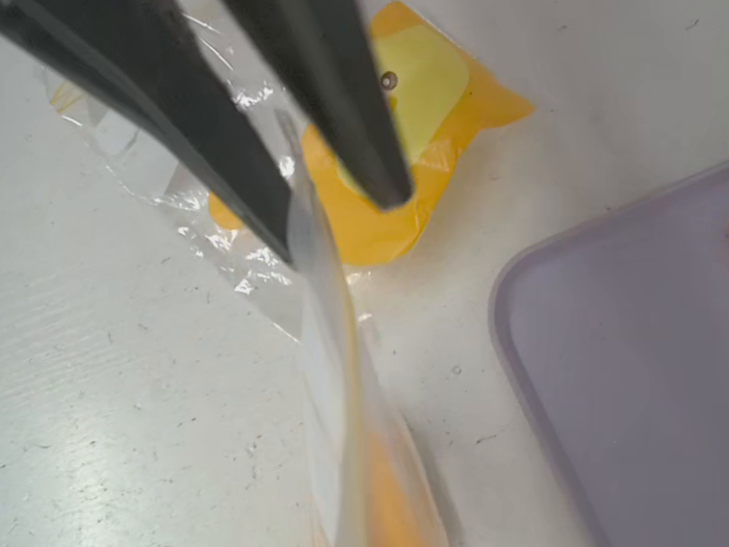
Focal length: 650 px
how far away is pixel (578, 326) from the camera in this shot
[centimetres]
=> 30.2
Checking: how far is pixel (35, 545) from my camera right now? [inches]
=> 10.5
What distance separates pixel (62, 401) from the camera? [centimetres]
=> 28.8
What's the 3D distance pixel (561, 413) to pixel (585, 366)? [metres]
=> 0.023
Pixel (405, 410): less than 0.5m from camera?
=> Yes.
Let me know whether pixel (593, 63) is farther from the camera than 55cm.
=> No.
